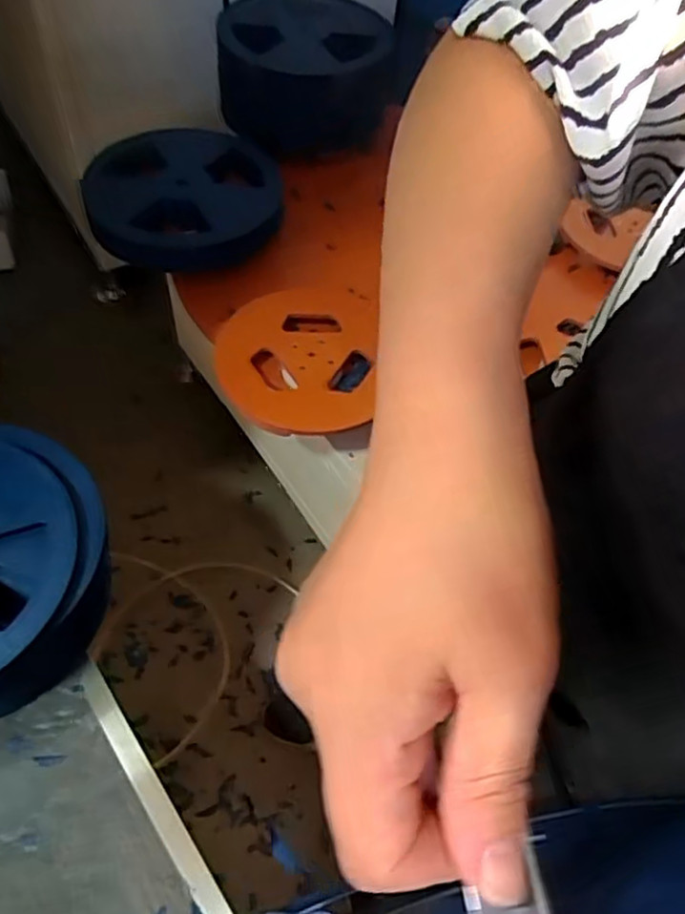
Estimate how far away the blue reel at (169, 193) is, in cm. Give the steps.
Endpoints: (82, 200), (283, 200)
Actual span ≈ 32.8 cm
Span in pixels = 283 − 82 = 201 px
Focal length ≈ 700 px
Distance from the camera = focal length × actual span ÷ span in pixels = 700 × 32.8 ÷ 201 = 114.2 cm
